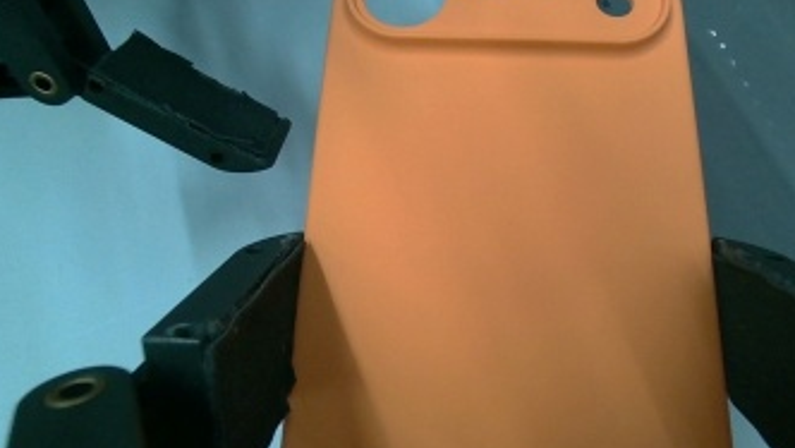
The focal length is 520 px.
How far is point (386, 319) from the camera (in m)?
0.079
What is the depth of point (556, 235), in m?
0.082
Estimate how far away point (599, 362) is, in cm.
7.7
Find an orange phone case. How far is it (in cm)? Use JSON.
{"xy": [511, 386], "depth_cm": 7.6}
